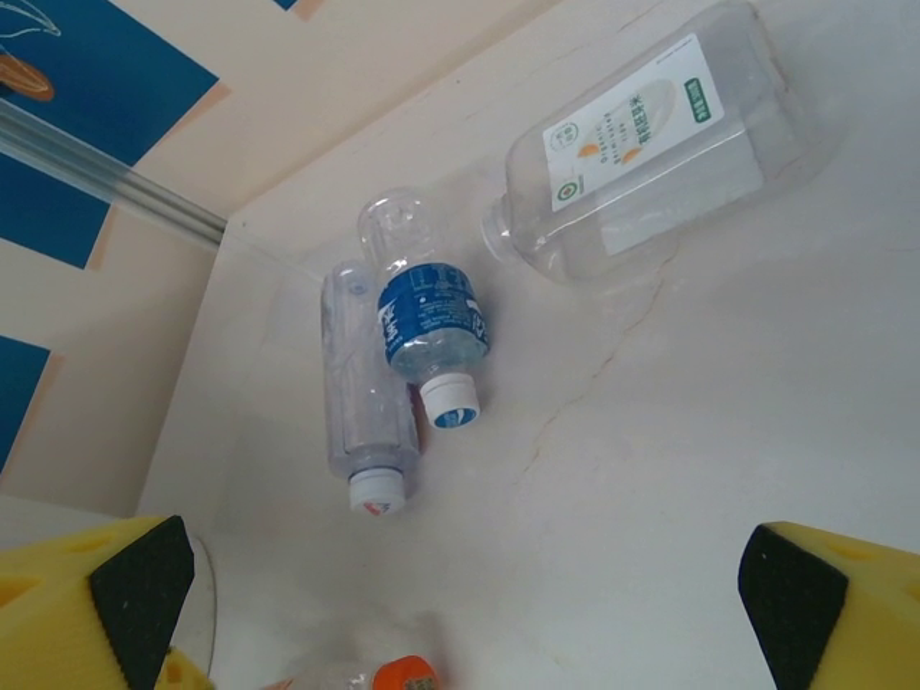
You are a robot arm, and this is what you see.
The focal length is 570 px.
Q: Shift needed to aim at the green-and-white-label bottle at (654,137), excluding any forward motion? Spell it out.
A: nine centimetres right, four centimetres up
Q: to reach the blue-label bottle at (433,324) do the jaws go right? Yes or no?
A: no
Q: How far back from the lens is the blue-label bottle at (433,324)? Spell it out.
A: thirty-two centimetres
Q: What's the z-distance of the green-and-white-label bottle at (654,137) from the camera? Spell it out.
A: twenty-six centimetres
